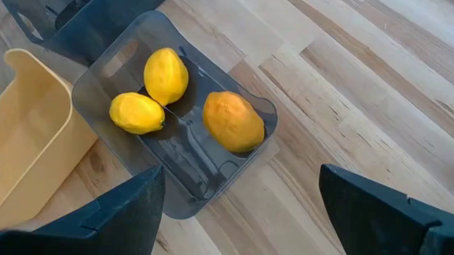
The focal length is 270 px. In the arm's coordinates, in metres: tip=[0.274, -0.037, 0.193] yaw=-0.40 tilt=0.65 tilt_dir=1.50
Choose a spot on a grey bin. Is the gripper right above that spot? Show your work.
Grey bin: pixel (200, 175)
Spot straight below the gripper: (276, 190)
Offset right in the image ≈ -0.087 m
Offset up in the image ≈ 0.019 m
Image right, in the arm's axes = (cos(yaw), sin(yaw)) = (cos(-0.40), sin(-0.40)) = (0.921, -0.389)
Image up, in the arm's axes = (-sin(yaw), cos(yaw)) = (0.389, 0.921)
Move = offset right × image right + offset up × image up = -0.087 × (0.921, -0.389) + 0.019 × (0.389, 0.921) = (-0.073, 0.051) m
Target = tip + move = (0.274, -0.037) + (-0.073, 0.051) = (0.201, 0.014) m
Distance to move = √((-0.073)² + 0.051²) = 0.089 m
Lined up (within 0.02 m)? 0.089 ≥ 0.02, so no
